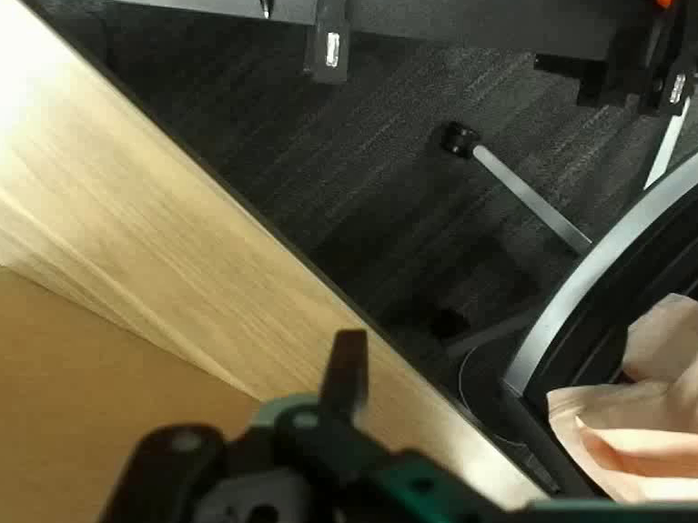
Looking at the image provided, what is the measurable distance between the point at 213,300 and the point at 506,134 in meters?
0.849

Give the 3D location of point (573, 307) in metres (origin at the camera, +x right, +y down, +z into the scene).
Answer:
(0.280, 0.058, 0.805)

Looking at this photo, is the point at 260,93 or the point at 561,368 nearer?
the point at 561,368

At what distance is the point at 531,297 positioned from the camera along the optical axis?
1351 millimetres

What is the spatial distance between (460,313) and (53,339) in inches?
38.49

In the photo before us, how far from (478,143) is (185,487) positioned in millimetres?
1114

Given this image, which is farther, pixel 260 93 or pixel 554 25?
pixel 260 93

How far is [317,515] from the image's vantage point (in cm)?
11.5

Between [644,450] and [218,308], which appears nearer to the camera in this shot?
[644,450]

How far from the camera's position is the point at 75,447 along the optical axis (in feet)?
1.297

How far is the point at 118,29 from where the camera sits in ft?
3.679

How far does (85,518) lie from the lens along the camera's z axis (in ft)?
1.166

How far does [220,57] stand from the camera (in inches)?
45.09

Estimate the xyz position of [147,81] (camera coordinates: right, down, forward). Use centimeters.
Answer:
(-32.9, -29.9, 115.2)

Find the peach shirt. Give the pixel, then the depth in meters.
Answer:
(656, 413), 0.413 meters

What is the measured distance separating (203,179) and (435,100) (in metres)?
0.783

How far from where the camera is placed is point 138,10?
3.652 ft

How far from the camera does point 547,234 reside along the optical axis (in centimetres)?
130.6
